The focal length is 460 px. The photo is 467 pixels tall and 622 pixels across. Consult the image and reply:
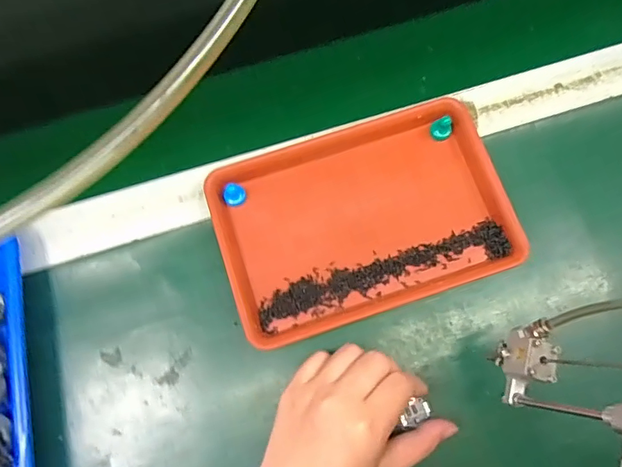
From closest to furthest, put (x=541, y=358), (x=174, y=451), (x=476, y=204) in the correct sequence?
(x=541, y=358) < (x=174, y=451) < (x=476, y=204)

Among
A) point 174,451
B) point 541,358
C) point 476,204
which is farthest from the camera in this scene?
point 476,204

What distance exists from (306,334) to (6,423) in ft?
0.758

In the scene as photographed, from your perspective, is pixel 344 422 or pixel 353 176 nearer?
pixel 344 422

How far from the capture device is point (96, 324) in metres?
0.385

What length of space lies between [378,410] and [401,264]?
13.0cm

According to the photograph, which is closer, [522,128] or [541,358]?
[541,358]

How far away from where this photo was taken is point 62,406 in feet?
1.213

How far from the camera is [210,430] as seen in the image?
0.363 m

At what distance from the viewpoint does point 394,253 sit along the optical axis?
0.392 m

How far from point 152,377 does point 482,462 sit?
29.3 centimetres

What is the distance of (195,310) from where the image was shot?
388 millimetres

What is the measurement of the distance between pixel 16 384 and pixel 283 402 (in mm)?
197

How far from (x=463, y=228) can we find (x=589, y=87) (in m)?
0.188

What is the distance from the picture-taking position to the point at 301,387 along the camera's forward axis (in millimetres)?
336

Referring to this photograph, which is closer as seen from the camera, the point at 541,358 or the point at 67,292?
the point at 541,358

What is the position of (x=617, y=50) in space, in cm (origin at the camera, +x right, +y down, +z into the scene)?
(28.9, -17.3, 43.9)

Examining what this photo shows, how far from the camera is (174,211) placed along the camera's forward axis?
409mm

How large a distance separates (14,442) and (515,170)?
1.491 feet

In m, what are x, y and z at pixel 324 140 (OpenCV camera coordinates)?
(0.012, -0.084, 0.417)

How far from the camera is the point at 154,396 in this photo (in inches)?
14.51

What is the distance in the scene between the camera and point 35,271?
0.395 m

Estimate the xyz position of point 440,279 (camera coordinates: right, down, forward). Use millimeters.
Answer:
(108, 38, 387)
